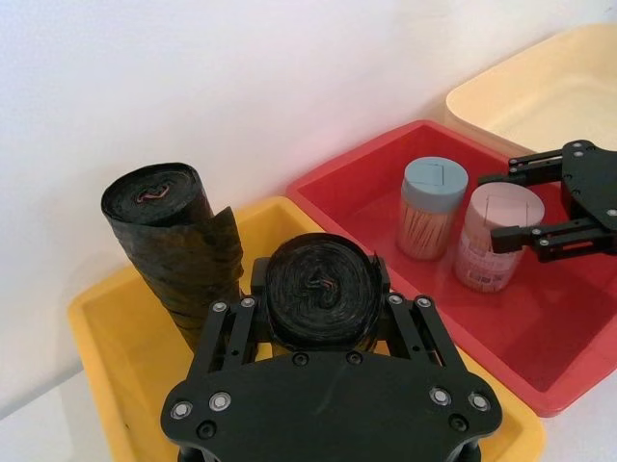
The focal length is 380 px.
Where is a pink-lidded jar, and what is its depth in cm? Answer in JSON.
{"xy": [497, 204], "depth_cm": 27.4}
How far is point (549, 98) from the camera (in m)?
0.537
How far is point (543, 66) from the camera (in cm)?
51.4
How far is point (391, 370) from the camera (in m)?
0.109
